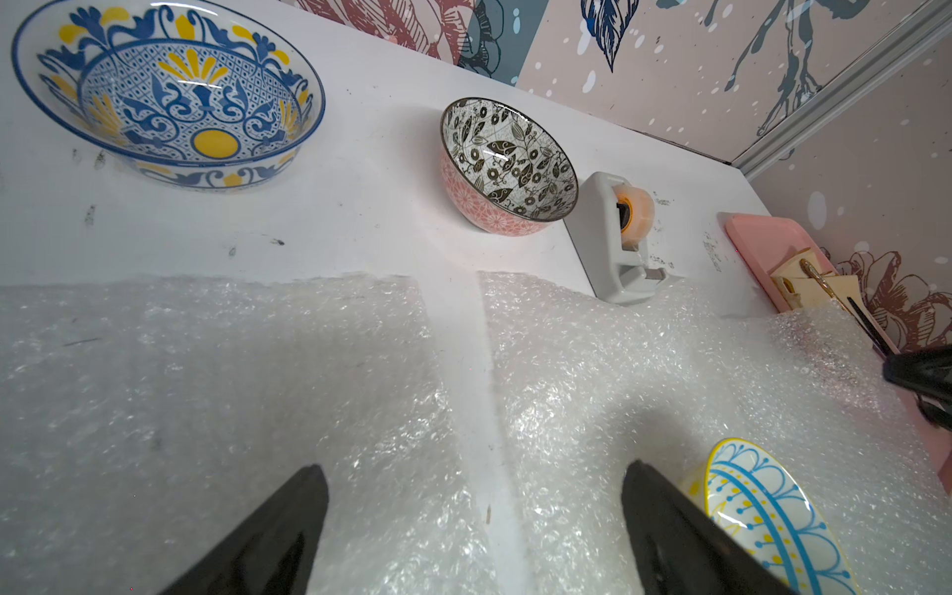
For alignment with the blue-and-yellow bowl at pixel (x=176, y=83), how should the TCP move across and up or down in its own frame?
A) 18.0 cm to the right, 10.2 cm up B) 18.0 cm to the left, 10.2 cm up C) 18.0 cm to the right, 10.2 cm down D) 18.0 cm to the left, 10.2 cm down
B
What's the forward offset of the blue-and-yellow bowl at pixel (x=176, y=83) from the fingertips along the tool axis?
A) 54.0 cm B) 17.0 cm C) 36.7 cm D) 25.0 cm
B
